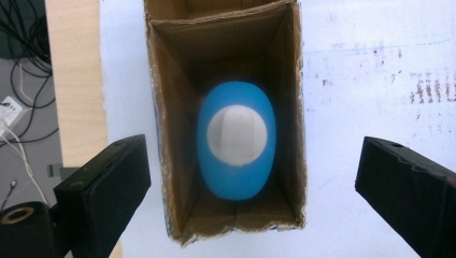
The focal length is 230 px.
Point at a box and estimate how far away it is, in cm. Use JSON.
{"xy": [218, 41], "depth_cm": 20.8}
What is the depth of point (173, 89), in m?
0.190
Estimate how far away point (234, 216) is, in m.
0.179
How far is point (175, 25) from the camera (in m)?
0.155
